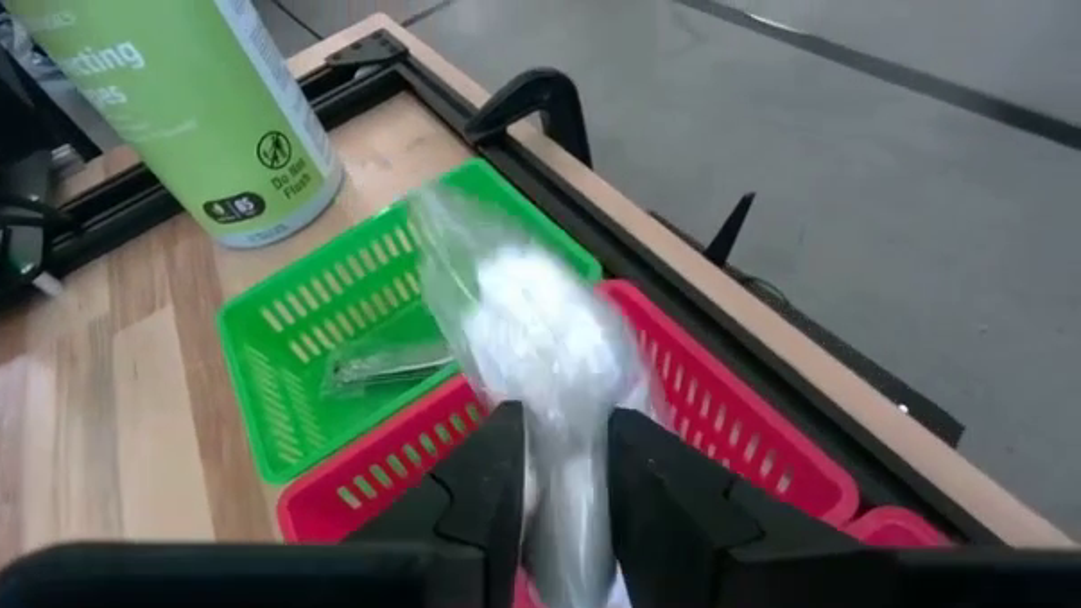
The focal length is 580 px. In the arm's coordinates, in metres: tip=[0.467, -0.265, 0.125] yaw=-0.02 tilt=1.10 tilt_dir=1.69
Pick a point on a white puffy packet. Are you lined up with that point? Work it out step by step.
White puffy packet: pixel (535, 368)
Going straight down, the gripper lands at: (563, 422)
Gap right in the picture ≈ -0.003 m
Gap up in the picture ≈ 0.008 m
Picture right, in the arm's axes = (cos(yaw), sin(yaw)) = (cos(-0.02), sin(-0.02)) = (1.000, -0.020)
Picture up, in the arm's axes = (-sin(yaw), cos(yaw)) = (0.020, 1.000)
Move = gap right × picture right + gap up × picture up = -0.003 × (1.000, -0.020) + 0.008 × (0.020, 1.000) = (-0.003, 0.008) m
New position = tip + move = (0.467, -0.265) + (-0.003, 0.008) = (0.464, -0.257) m
Distance to move = √((-0.003)² + 0.008²) = 0.009 m
Lined up (within 0.02 m)? 0.009 < 0.02, so yes
